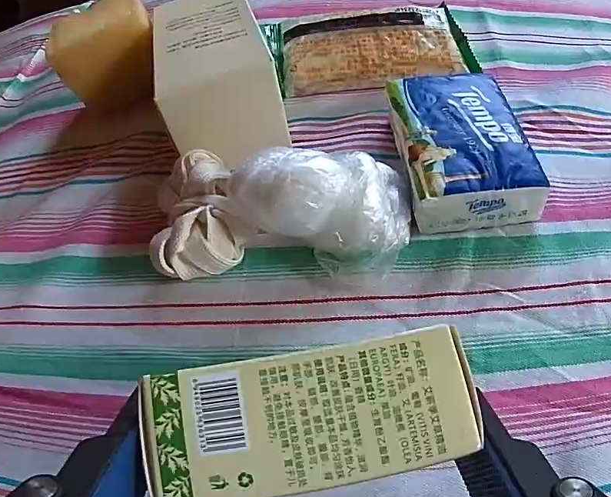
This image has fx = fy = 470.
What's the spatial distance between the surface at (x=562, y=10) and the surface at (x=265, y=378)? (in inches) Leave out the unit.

12.8

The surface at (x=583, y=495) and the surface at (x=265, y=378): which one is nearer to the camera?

surface at (x=583, y=495)

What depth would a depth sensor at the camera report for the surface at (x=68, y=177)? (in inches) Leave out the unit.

9.1

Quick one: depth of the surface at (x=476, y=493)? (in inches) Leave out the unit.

3.5

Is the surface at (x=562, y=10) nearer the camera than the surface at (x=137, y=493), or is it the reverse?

surface at (x=137, y=493)

